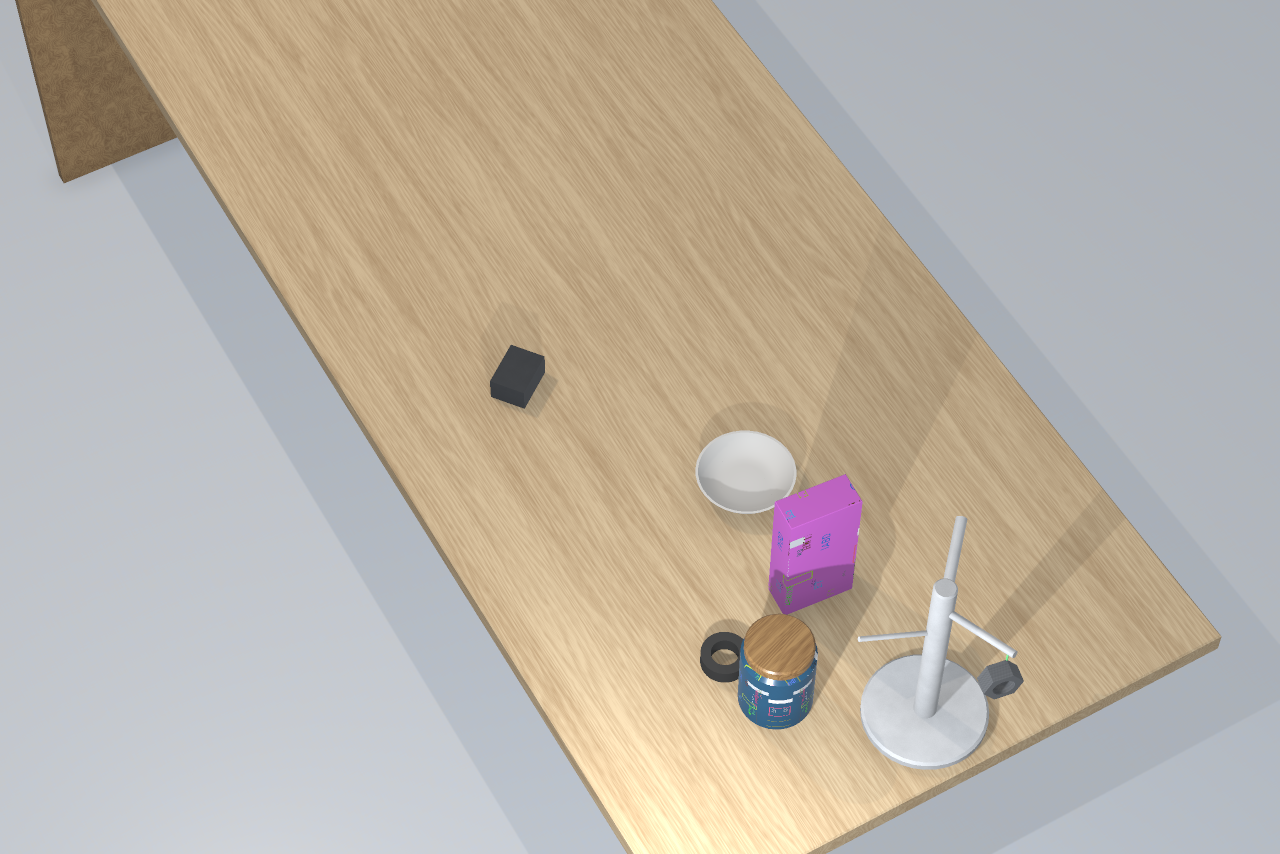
What's the camera depth reading for the block at pixel column 517, row 376 in metres? Round it. Digits only.

3.4

Tell me the distance from the viewpoint to pixel column 776, row 455. I need it in metres. Round it. Digits only.

3.3

how far away is the box at pixel column 814, row 544 from the camera in this shot
I need it in metres. Round it. Digits only.

3.1

